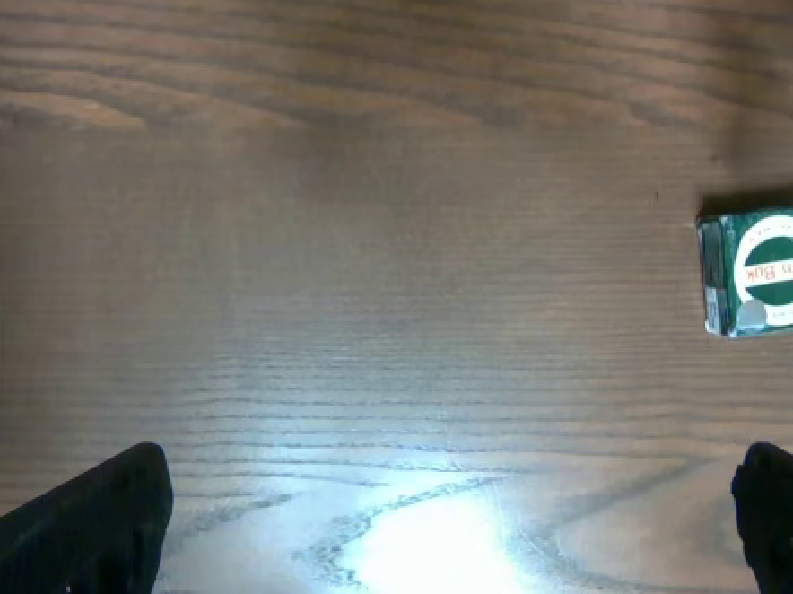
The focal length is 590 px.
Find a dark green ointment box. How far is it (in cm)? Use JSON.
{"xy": [770, 282], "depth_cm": 29.2}
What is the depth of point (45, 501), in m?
0.07
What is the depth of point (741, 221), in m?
0.29
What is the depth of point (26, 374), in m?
0.27
